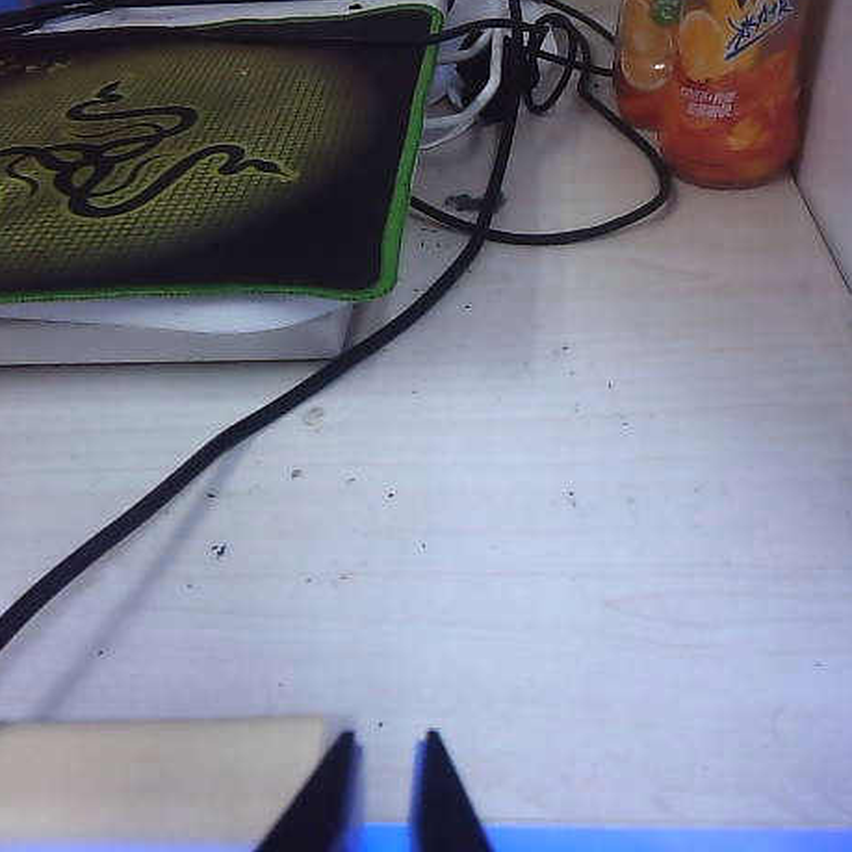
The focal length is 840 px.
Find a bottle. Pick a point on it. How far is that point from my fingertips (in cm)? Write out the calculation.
Where the fingertips would meet: pixel (388, 732), depth ≈ 9.6 cm
Bottle: pixel (730, 99), depth ≈ 38.4 cm
Ahead = object depth - fingertip depth = 38.4 - 9.6 = 28.8 cm
Right of the fingertips ≈ 12.8 cm
Down from the fingertips ≈ -17.5 cm
Total distance = √(ahead² + right² + down²) = √(28.8² + 12.8² + (-17.5)²) = 36.0 cm
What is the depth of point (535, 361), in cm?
32.7
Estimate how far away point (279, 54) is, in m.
0.403
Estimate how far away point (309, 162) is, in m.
0.320
